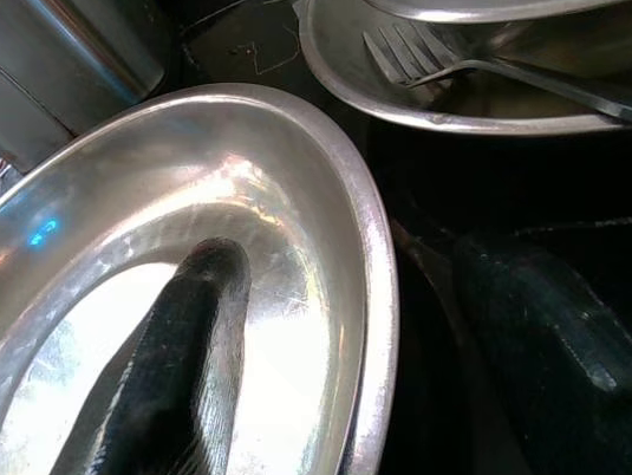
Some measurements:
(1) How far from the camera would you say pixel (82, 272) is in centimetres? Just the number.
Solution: 19.0
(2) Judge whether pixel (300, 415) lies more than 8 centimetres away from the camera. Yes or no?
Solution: yes
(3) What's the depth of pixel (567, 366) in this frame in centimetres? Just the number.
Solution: 6.4
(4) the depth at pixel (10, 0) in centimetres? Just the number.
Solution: 19.8
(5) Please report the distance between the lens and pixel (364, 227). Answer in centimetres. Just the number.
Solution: 9.5
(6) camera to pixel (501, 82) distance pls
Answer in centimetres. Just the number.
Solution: 12.2
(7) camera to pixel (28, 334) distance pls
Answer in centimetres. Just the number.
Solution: 18.2
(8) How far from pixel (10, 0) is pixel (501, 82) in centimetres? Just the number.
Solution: 21.0
